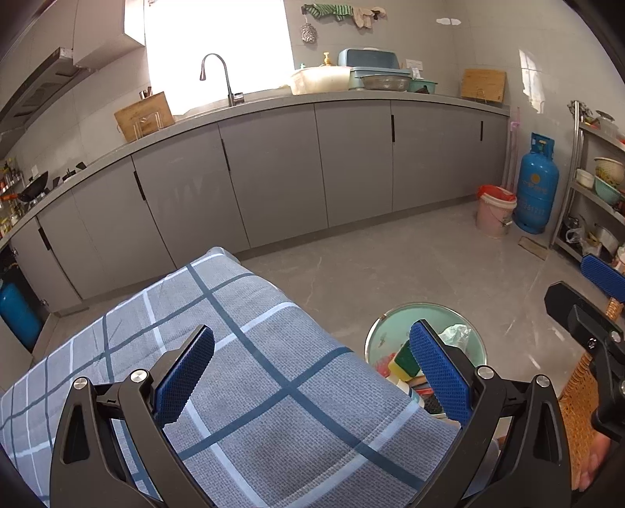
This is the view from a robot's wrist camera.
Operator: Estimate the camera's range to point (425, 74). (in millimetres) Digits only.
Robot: 1402
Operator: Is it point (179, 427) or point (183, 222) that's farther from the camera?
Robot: point (183, 222)
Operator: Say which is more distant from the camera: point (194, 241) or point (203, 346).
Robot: point (194, 241)
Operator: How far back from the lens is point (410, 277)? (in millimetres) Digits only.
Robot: 1032
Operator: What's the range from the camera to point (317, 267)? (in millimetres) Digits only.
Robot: 1171
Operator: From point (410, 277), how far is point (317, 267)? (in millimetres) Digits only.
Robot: 447
